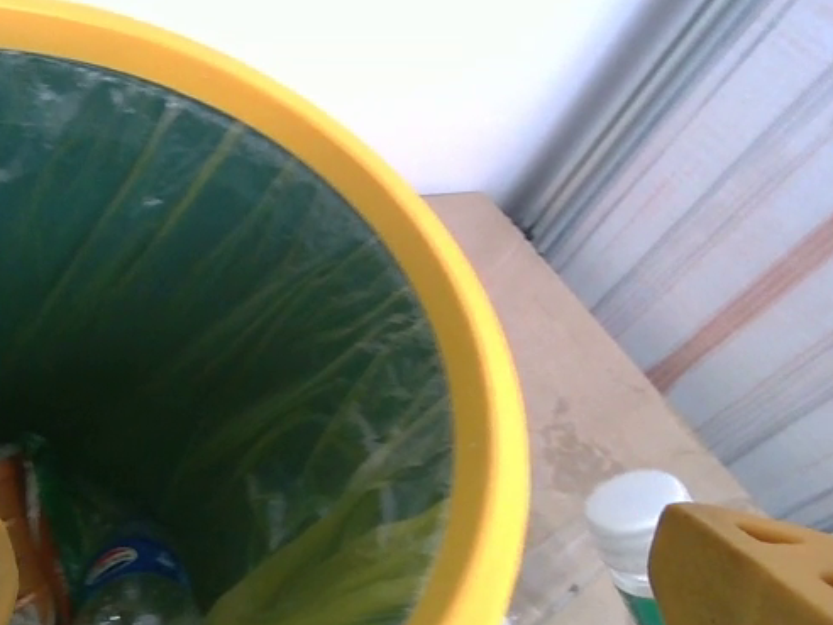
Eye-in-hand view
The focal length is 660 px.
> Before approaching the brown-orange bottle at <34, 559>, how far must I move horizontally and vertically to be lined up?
127mm left; 157mm down.
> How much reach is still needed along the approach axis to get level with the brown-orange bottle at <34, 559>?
137mm.
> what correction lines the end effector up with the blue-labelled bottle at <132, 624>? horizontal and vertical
87mm left; 193mm down.
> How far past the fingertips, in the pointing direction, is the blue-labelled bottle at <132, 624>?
133mm.
